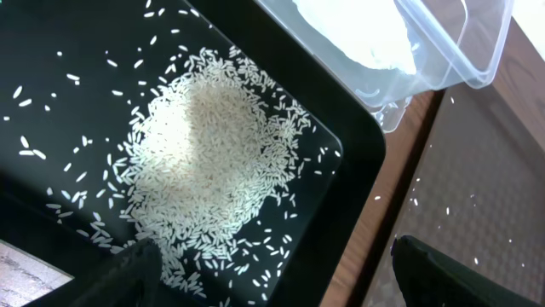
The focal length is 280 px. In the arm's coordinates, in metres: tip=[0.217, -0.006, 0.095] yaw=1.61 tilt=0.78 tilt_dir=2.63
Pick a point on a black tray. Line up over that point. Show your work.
Black tray: at (82, 28)
Spot straight below the gripper: (202, 228)
Offset right in the picture ≈ -0.082 m
Offset up in the picture ≈ 0.122 m
Picture right, in the arm's axes = (cos(yaw), sin(yaw)) = (cos(1.61), sin(1.61)) = (-0.039, 0.999)
Picture up, in the arm's axes = (-sin(yaw), cos(yaw)) = (-0.999, -0.039)
Move = offset right * picture right + offset up * picture up = -0.082 * (-0.039, 0.999) + 0.122 * (-0.999, -0.039) = (-0.119, -0.087) m
New position = tip + move = (0.217, -0.006) + (-0.119, -0.087) = (0.098, -0.093) m
Distance to move = sqrt((-0.119)^2 + (-0.087)^2) = 0.147 m
Lined up already (within 0.02 m)? 0.147 >= 0.02, so no
